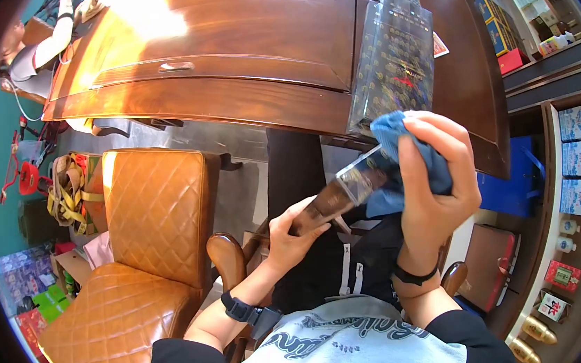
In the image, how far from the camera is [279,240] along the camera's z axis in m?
0.31

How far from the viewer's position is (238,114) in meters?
0.31

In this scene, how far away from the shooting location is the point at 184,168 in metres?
0.56

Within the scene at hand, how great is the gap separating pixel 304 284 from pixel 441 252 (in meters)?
0.90

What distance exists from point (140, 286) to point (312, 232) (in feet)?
2.05

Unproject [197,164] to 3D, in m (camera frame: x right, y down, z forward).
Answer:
(-0.263, -0.046, 0.562)

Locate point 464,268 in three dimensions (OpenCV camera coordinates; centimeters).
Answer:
(42.9, 22.2, 36.7)

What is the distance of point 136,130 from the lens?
100.8cm

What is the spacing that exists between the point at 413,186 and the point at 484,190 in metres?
1.08

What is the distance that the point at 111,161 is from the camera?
1.849 ft

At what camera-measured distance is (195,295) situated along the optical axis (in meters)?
0.55

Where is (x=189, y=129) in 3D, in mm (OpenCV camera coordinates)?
(-519, -264, 989)

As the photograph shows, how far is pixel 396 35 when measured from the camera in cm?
24.6

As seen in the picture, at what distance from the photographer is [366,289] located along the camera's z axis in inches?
14.02

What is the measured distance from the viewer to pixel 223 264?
0.37 m

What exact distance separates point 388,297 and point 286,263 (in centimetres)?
22.8
